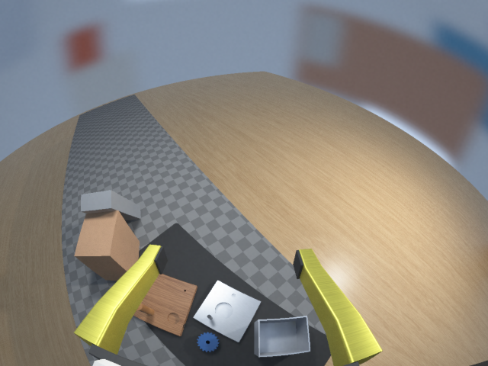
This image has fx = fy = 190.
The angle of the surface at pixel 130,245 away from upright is 0 degrees.
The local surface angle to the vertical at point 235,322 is 90 degrees.
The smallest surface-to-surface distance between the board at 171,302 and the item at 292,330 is 5.1 in.
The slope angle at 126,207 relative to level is 90 degrees.
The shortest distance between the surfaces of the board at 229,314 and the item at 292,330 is 0.3 in.
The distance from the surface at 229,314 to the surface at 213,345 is 2.9 in.
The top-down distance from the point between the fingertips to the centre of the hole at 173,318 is 4.5 in.
